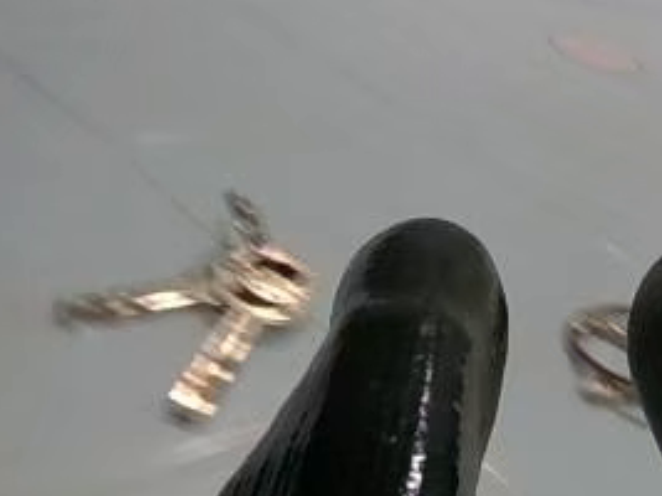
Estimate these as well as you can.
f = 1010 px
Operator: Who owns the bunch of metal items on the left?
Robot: Can't tell from the photo
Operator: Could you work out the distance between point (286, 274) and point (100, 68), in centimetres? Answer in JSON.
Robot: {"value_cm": 11.8}
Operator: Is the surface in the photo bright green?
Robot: No, it's grey
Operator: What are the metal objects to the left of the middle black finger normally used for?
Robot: Opening locks
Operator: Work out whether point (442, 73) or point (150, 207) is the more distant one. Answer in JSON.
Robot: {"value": "point (442, 73)"}
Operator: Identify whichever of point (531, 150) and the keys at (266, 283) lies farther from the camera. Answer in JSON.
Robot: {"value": "point (531, 150)"}
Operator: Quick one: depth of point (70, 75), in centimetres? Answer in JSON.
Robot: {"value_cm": 32.2}
